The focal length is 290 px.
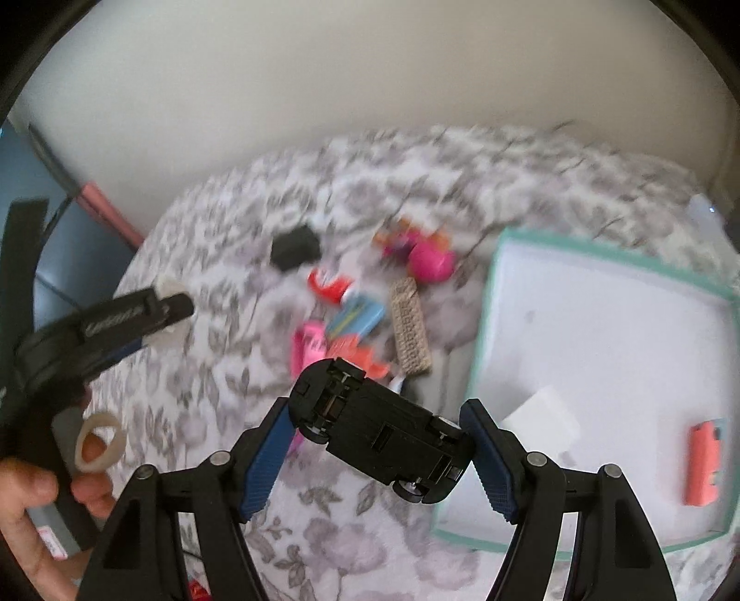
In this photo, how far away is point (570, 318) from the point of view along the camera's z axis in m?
0.189

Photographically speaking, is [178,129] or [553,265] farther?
[178,129]

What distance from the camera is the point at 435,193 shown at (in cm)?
29.6

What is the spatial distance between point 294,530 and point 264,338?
18.9 centimetres

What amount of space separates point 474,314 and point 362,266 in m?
0.120

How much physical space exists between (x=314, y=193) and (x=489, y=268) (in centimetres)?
27.1

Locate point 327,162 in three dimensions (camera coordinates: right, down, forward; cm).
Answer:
(-7.8, -27.1, 41.1)

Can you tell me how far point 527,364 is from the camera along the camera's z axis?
188 millimetres

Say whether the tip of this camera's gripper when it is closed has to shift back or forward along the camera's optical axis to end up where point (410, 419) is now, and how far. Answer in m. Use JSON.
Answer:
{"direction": "back", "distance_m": 0.029}

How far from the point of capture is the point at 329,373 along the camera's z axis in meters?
0.110

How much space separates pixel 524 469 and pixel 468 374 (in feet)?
0.451

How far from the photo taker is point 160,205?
855 mm

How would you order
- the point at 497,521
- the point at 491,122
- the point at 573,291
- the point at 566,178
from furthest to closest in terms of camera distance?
the point at 491,122 > the point at 566,178 > the point at 573,291 > the point at 497,521

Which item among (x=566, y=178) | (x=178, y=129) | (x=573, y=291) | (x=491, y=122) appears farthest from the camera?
(x=178, y=129)

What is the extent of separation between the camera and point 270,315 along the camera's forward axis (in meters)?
0.291

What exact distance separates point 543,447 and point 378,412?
0.369 feet

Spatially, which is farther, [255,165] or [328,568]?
[255,165]

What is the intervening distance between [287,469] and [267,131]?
0.636m

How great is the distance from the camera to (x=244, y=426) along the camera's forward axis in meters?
0.239

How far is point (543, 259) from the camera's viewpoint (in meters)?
0.216

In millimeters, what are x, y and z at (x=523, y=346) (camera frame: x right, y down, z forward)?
(112, 15, 194)

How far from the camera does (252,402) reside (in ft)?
0.816

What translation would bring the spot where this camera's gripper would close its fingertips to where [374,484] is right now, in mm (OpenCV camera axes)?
(-2, 80, 56)

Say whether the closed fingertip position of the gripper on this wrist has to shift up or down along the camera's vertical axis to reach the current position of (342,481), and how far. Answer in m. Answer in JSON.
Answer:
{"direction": "down", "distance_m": 0.082}

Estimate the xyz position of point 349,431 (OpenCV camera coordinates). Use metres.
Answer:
(-0.009, 0.040, 0.102)

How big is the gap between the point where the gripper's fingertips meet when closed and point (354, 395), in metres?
0.027

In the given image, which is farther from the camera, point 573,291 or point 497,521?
point 573,291
